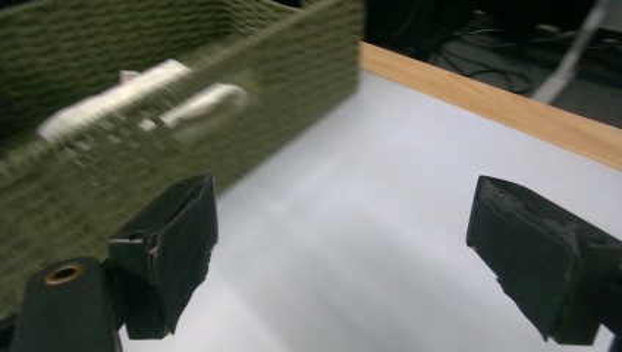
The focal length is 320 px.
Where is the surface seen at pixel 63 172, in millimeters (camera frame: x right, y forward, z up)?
(-144, 184, 2)

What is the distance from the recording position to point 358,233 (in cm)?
25.9

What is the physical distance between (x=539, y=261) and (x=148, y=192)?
23.4 centimetres

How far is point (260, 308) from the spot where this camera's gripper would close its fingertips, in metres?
0.149

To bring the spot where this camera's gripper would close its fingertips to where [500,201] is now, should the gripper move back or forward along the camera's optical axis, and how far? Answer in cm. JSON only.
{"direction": "back", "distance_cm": 3.3}

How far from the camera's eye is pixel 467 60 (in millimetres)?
1589

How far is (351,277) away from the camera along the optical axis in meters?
0.235

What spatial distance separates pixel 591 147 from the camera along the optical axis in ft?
1.094

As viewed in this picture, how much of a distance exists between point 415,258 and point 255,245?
0.411 ft

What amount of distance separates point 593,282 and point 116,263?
9.1cm

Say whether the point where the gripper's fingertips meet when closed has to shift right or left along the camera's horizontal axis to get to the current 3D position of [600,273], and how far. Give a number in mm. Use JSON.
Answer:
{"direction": "right", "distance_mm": 46}

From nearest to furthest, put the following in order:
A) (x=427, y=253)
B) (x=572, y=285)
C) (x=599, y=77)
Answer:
1. (x=572, y=285)
2. (x=427, y=253)
3. (x=599, y=77)

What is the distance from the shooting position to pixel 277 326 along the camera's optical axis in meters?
0.216

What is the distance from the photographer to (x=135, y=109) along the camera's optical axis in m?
0.197

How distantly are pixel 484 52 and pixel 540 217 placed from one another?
189.1 cm

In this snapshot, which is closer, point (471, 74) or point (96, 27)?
point (96, 27)

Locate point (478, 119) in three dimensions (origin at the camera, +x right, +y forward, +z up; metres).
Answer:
(0.182, 0.342, 0.060)

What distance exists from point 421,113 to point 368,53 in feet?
0.590

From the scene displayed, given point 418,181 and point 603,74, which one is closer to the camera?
point 418,181

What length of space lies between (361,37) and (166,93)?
0.731 ft

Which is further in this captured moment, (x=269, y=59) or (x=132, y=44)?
(x=132, y=44)

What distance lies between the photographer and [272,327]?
0.215 m

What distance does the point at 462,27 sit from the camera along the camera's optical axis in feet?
5.895

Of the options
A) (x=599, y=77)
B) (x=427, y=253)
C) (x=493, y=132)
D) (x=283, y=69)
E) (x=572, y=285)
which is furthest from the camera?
(x=599, y=77)

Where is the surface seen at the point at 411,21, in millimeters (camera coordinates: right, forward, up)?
(449, 1410, 686)

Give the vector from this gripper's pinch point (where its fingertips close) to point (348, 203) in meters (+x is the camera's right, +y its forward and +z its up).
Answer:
(0.024, 0.167, -0.018)

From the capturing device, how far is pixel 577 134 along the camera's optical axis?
348 millimetres
